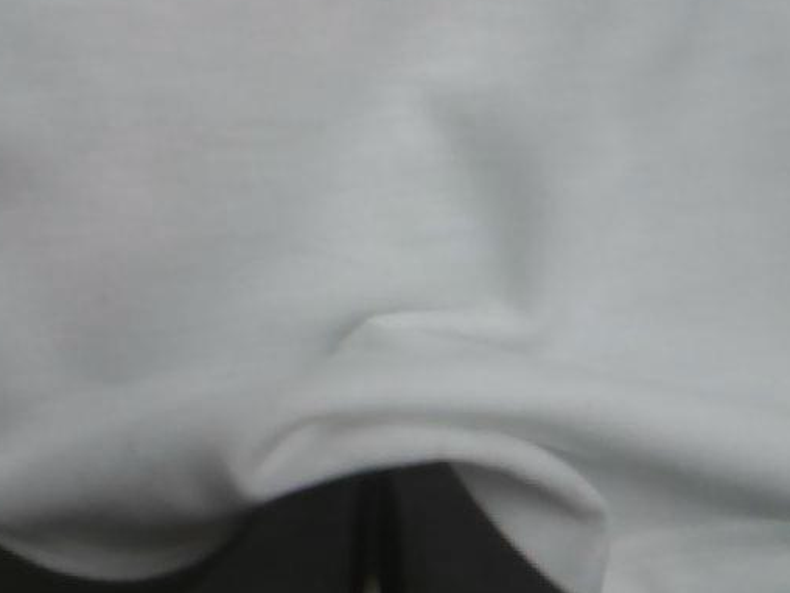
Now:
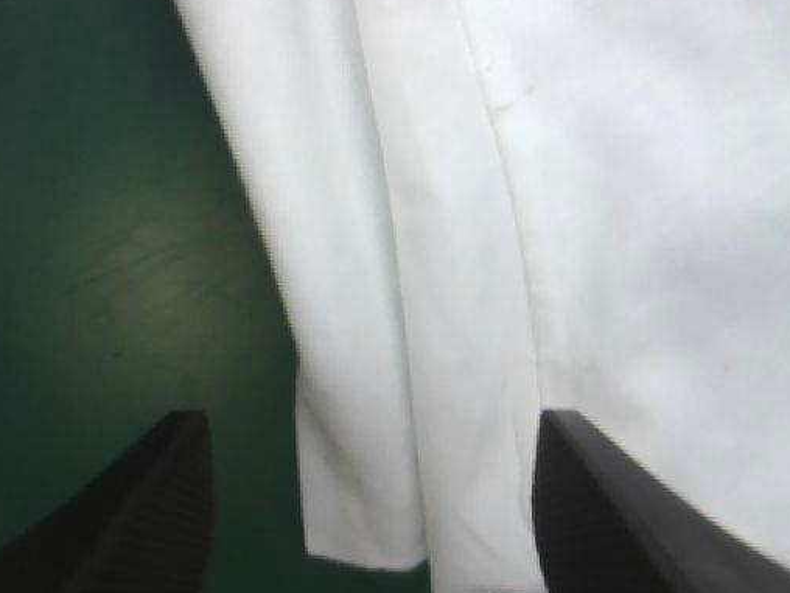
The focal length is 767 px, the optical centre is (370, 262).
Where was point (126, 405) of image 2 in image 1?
out of view
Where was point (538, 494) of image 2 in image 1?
on the gripper
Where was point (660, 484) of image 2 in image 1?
on the gripper
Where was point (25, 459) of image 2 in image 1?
out of view
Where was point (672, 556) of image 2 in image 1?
on the gripper
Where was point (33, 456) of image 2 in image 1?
out of view
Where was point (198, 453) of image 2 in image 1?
on the gripper
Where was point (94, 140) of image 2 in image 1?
out of view
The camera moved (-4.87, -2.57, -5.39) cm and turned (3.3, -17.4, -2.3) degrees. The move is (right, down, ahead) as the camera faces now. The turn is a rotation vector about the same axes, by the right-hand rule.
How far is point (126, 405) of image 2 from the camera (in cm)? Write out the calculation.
Same point in image 1: out of view, so can't triangulate
Depth by eye ≈ 18.2 cm
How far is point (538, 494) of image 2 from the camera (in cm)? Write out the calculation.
Same point in image 1: it moves with the camera, so can't triangulate
Depth by eye ≈ 11.5 cm
